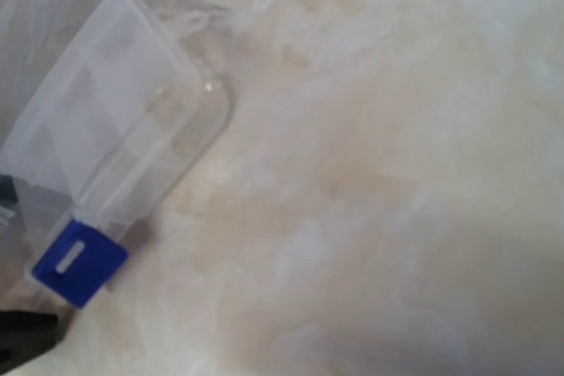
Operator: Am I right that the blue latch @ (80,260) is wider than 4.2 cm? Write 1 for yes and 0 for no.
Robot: 0
